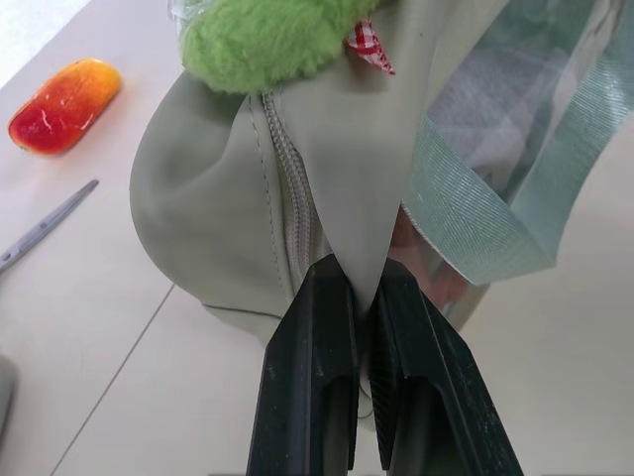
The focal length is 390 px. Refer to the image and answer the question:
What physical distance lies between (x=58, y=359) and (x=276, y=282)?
0.714 ft

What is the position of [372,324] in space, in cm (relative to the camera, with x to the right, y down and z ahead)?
(1.1, 1.7, 7.6)

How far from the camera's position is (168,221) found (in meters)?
0.112

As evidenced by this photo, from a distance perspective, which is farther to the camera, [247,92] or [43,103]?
[43,103]

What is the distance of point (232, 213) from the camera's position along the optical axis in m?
0.105

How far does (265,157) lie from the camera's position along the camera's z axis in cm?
9.1

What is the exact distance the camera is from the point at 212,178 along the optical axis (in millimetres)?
100

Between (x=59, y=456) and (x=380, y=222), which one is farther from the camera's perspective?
(x=59, y=456)

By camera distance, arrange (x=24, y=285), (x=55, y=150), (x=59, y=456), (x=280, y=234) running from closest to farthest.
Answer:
(x=280, y=234), (x=59, y=456), (x=24, y=285), (x=55, y=150)

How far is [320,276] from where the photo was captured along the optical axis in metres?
0.079

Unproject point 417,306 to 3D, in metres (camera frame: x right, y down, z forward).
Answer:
(0.018, 0.012, 0.070)

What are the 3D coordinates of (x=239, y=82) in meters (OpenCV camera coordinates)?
(-0.016, -0.033, 0.082)

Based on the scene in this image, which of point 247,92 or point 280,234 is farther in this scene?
point 280,234

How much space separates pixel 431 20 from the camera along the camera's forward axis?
85 mm

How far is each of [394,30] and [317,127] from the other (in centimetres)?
2.6

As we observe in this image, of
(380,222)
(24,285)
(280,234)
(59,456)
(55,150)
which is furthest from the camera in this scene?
(55,150)

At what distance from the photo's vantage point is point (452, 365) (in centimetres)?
6.3

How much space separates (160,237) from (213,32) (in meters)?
0.062

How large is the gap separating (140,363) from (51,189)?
214mm

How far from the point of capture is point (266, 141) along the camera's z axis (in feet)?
0.291

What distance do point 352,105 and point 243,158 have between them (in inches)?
1.17

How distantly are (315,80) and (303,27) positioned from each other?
0.034 feet

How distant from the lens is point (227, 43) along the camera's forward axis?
0.078 metres
